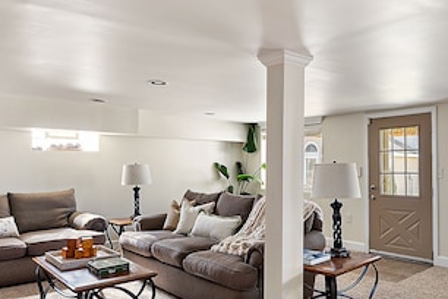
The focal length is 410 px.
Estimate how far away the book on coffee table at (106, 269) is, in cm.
318.8
